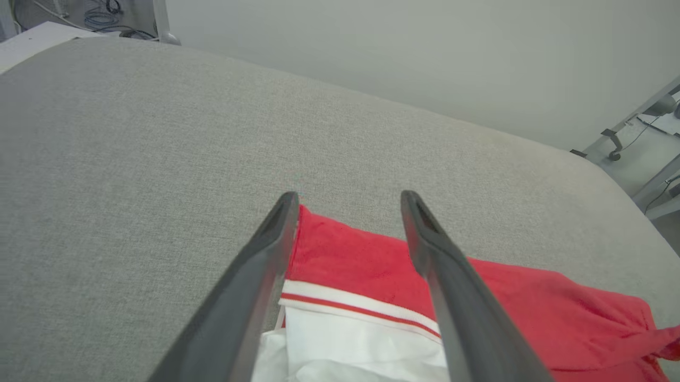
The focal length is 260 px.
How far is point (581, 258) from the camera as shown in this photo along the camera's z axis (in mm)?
322

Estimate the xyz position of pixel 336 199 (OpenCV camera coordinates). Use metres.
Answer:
(-0.004, 0.018, 0.261)

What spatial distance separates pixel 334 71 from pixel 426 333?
59.4 centimetres

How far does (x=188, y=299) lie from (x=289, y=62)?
1.917 feet

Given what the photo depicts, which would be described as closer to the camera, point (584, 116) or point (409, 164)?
point (409, 164)

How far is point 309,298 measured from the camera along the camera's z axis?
18.4 centimetres

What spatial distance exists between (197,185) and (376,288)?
0.177 metres

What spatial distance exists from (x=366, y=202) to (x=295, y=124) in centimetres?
13.2

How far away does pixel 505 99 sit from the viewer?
65.8cm

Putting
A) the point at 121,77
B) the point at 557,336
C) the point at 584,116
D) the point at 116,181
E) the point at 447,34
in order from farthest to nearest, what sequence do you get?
the point at 584,116, the point at 447,34, the point at 121,77, the point at 557,336, the point at 116,181

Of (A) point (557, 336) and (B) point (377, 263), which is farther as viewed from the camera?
(A) point (557, 336)

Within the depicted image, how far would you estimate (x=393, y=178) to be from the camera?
30.5cm

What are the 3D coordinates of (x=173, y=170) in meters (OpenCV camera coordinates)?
(-0.150, -0.010, 0.231)

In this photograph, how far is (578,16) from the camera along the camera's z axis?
0.503 m

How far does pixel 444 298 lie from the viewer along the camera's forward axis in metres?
0.067

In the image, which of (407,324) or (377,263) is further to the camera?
(377,263)

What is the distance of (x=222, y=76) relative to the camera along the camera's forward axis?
34.5cm

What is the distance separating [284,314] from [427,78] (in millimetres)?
625

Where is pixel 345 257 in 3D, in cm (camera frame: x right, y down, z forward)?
(0.4, 6.0, 20.5)

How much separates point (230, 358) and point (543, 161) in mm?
590

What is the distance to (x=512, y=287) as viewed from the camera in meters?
0.252

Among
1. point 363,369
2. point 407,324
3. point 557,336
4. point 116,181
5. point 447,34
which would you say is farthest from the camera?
point 447,34

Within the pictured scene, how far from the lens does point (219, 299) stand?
0.201 feet
